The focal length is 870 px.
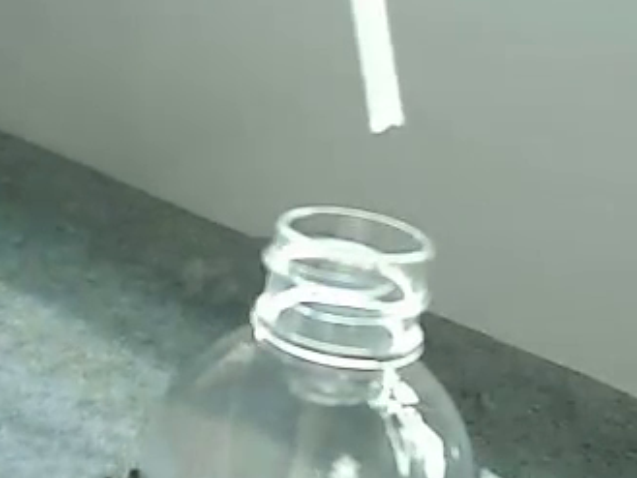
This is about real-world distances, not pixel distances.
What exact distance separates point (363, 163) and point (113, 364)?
197 millimetres

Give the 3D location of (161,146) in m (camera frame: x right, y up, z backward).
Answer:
(-0.102, 0.060, -0.568)

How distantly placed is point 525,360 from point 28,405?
269 millimetres

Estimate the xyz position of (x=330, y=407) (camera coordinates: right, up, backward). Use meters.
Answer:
(0.002, -0.021, -0.106)

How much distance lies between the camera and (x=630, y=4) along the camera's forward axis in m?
0.432

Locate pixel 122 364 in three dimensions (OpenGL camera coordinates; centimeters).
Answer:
(-8.9, -5.7, -39.0)

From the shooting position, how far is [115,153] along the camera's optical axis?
0.588 meters

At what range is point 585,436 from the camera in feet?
1.399

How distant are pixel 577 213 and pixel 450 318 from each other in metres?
0.092

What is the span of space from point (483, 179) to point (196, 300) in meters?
0.166

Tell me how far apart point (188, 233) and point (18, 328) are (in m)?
0.158

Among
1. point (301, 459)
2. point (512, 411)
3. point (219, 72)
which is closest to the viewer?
point (301, 459)

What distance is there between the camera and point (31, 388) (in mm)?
358

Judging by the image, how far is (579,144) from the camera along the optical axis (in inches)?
17.97

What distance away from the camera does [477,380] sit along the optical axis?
1.481 ft

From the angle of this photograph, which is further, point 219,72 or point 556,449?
point 219,72

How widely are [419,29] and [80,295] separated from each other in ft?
0.734

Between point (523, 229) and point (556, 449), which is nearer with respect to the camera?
point (556, 449)

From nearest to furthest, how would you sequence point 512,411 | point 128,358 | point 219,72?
1. point 128,358
2. point 512,411
3. point 219,72

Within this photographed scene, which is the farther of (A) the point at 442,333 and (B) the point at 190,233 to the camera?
(B) the point at 190,233

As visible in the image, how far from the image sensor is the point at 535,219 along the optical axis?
0.476 metres

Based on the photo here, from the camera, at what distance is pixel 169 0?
1.760ft

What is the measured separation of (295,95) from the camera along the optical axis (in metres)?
0.517
